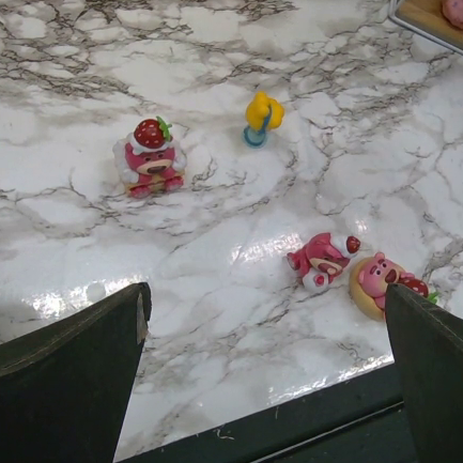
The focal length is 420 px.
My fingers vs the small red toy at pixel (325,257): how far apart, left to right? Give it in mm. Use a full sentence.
The side offset from the fingertips to the small red toy at pixel (325,257) works out to 39 millimetres to the right.
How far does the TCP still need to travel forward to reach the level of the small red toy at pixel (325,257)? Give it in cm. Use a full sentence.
The remaining forward travel before the fingers are even with the small red toy at pixel (325,257) is 12.2 centimetres.
